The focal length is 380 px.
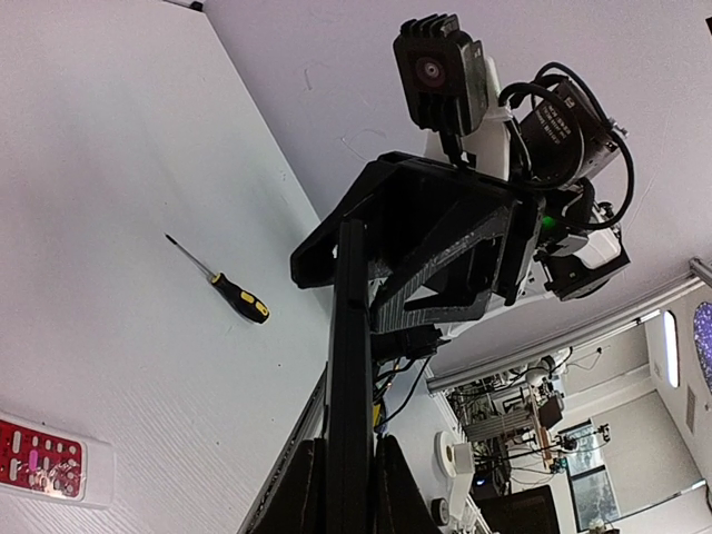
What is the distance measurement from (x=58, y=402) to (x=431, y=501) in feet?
2.287

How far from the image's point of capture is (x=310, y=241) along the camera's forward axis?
171 millimetres

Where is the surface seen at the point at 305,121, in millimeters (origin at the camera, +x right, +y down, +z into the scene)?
(-83, -284, 739)

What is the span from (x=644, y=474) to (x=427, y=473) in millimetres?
5135

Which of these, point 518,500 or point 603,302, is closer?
point 603,302

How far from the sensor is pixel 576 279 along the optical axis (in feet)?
1.453

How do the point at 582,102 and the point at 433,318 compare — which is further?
the point at 582,102

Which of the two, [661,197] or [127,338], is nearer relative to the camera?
[127,338]

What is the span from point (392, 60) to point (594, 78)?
1.312ft

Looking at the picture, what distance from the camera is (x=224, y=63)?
653 mm

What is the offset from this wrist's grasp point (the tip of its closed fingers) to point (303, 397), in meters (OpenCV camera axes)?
(-0.057, 0.132, 0.393)

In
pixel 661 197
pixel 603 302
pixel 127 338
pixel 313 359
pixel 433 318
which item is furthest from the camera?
pixel 603 302

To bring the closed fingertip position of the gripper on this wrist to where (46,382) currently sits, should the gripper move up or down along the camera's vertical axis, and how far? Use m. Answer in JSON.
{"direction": "down", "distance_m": 0.038}

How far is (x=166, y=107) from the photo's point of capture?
1.503ft

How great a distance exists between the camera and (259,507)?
13.19 inches

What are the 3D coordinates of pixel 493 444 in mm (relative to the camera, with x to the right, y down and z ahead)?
(1344, 1678, 3006)

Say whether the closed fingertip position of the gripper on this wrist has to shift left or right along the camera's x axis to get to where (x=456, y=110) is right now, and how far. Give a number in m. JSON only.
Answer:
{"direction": "right", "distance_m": 0.052}

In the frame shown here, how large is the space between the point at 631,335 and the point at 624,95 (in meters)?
5.341

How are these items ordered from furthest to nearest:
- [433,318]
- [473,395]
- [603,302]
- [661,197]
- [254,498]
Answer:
[473,395] > [603,302] > [661,197] > [254,498] > [433,318]

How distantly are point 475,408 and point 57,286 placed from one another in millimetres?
3541

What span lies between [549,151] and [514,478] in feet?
12.366

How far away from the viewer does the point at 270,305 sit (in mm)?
507

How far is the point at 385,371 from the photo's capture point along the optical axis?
0.686 m

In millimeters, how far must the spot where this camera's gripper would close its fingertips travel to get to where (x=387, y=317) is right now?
62

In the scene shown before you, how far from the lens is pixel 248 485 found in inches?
13.34

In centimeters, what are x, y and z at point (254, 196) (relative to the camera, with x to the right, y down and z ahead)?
(-14.4, -10.0, 57.8)

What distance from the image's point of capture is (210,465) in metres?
0.313
